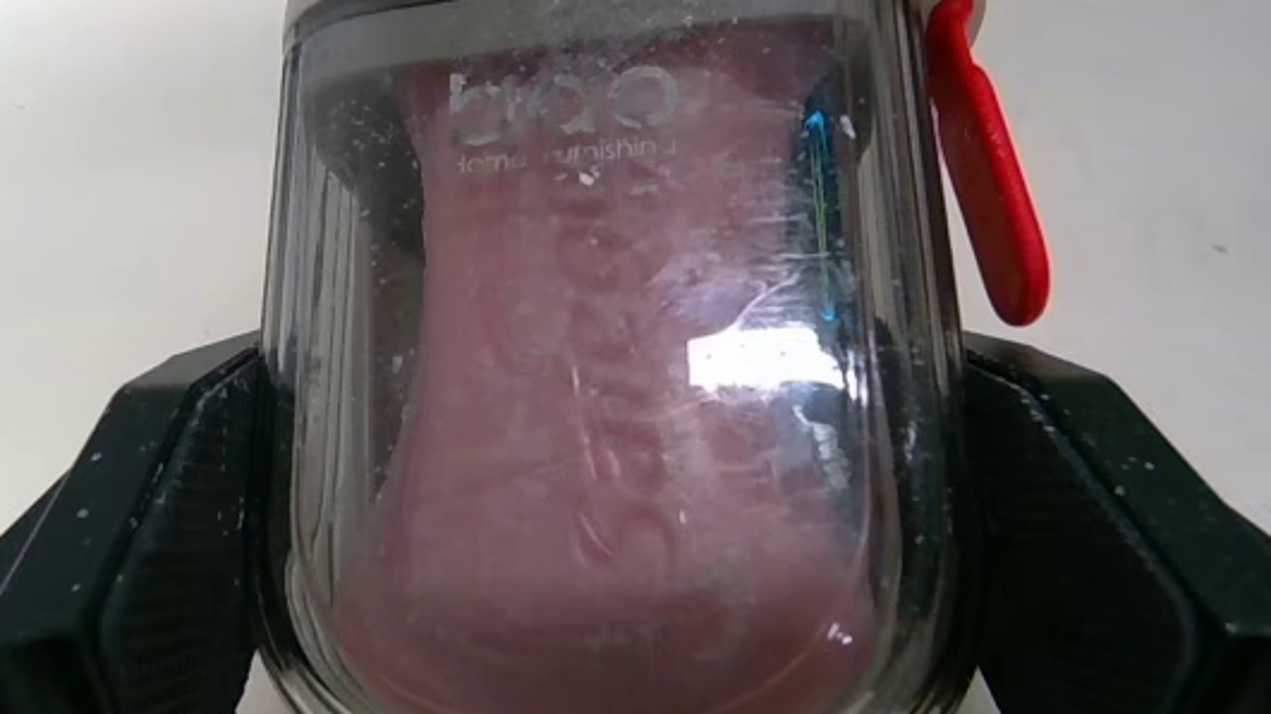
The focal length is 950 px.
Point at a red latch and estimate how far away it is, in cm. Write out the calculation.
Position in the image: (987, 190)
Edge pixels: (936, 9), (1033, 322)
Size in pixels = √((1033 - 936)² + (322 - 9)²) = 328 px
Real size ≈ 3.2 cm
Distance = focal length × real size / size in pixels = 950 × 3.2 / 328 = 9.3 cm
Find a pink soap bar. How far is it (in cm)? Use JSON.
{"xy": [604, 454], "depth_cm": 7.3}
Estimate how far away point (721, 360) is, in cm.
7.5
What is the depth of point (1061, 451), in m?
0.07
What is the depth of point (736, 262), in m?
0.08
